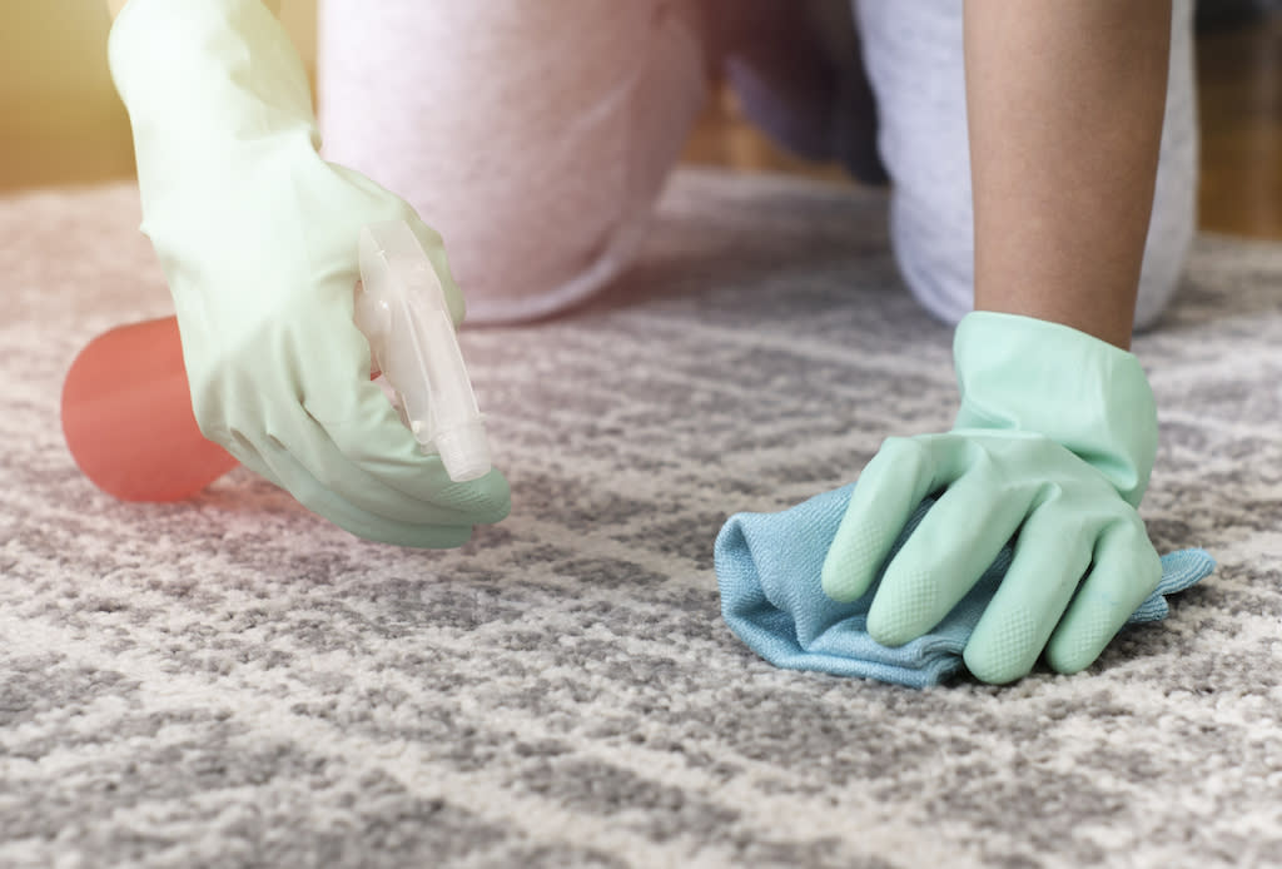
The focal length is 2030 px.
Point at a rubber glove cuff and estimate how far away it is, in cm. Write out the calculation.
Pixel: (1058, 393)
Edge pixels: (955, 334), (1156, 447)
Size in the image = √((1156 - 955)² + (447 - 334)²) = 231 px
Actual size ≈ 11.5 cm
Depth = focal length × actual size / size in the image = 2030 × 11.5 / 231 = 101.1 cm
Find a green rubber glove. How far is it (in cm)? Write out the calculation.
Pixel: (1010, 485)
Edge pixels: (900, 644), (1103, 341)
Size in the image = √((1103 - 900)² + (644 - 341)²) = 365 px
Actual size ≈ 16.7 cm
Depth = focal length × actual size / size in the image = 2030 × 16.7 / 365 = 92.9 cm
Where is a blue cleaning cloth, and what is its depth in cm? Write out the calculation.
Pixel: (839, 630)
Edge pixels: (724, 591), (1166, 614)
Size in the image = √((1166 - 724)² + (614 - 591)²) = 443 px
Actual size ≈ 20.1 cm
Depth = focal length × actual size / size in the image = 2030 × 20.1 / 443 = 92.1 cm
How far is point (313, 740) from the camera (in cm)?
85.0
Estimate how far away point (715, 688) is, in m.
0.894
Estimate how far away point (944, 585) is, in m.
0.897
